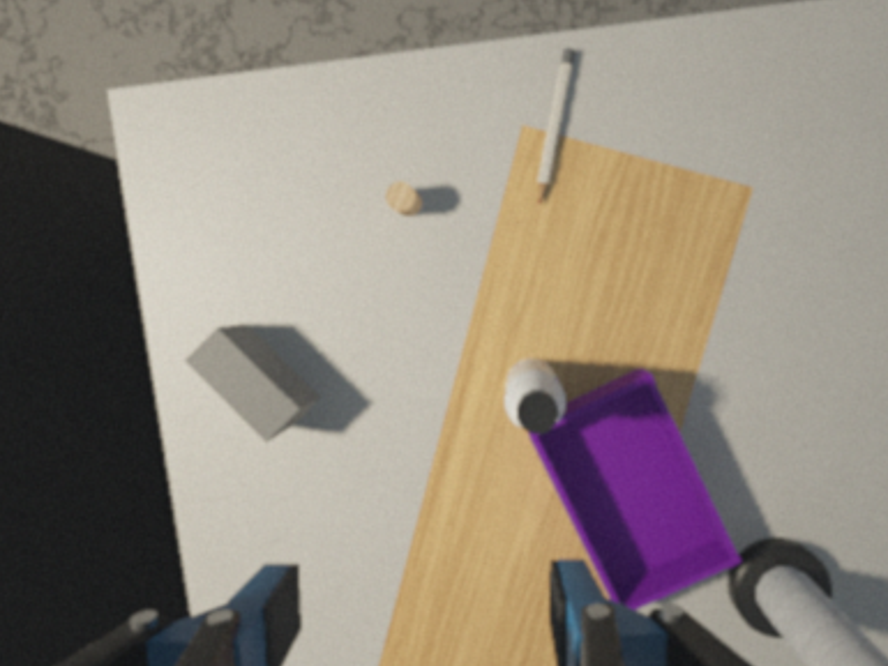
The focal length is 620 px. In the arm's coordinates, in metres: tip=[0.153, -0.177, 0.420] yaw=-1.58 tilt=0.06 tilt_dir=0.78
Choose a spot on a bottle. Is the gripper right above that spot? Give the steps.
Bottle: pixel (533, 397)
Going straight down, the gripper lands at: (489, 372)
Error right in the image ~ 0.036 m
Error up in the image ~ 0.000 m
Image right, in the arm's axes = (cos(yaw), sin(yaw)) = (cos(-1.58), sin(-1.58)) = (-0.009, -1.000)
Image up, in the arm's axes = (-sin(yaw), cos(yaw)) = (1.000, -0.009)
Move = error right * image right + error up * image up = 0.036 * (-0.009, -1.000) + 0.000 * (1.000, -0.009) = (0.000, -0.036) m
New position = tip + move = (0.153, -0.177) + (0.000, -0.036) = (0.153, -0.213) m
Distance to move = sqrt(0.000**2 + (-0.036)**2) = 0.036 m
Lined up (within 0.02 m)? 0.036 >= 0.02, so no
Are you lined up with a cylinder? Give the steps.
Cylinder: pixel (402, 199)
Going straight down, the gripper lands at: (489, 372)
Error right in the image ~ -0.071 m
Error up in the image ~ 0.153 m
Image right, in the arm's axes = (cos(yaw), sin(yaw)) = (cos(-1.58), sin(-1.58)) = (-0.009, -1.000)
Image up, in the arm's axes = (-sin(yaw), cos(yaw)) = (1.000, -0.009)
Move = error right * image right + error up * image up = -0.071 * (-0.009, -1.000) + 0.153 * (1.000, -0.009) = (0.154, 0.070) m
New position = tip + move = (0.153, -0.177) + (0.154, 0.070) = (0.307, -0.107) m
Distance to move = sqrt(0.154**2 + 0.070**2) = 0.169 m
Lined up (within 0.02 m)? 0.169 >= 0.02, so no
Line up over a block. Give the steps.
Block: pixel (252, 379)
Going straight down, the gripper lands at: (489, 372)
Error right in the image ~ -0.197 m
Error up in the image ~ 0.003 m
Image right, in the arm's axes = (cos(yaw), sin(yaw)) = (cos(-1.58), sin(-1.58)) = (-0.009, -1.000)
Image up, in the arm's axes = (-sin(yaw), cos(yaw)) = (1.000, -0.009)
Move = error right * image right + error up * image up = -0.197 * (-0.009, -1.000) + 0.003 * (1.000, -0.009) = (0.005, 0.197) m
New position = tip + move = (0.153, -0.177) + (0.005, 0.197) = (0.158, 0.020) m
Distance to move = sqrt(0.005**2 + 0.197**2) = 0.197 m
Lined up before the move (within 0.02 m)? 0.197 >= 0.02, so no
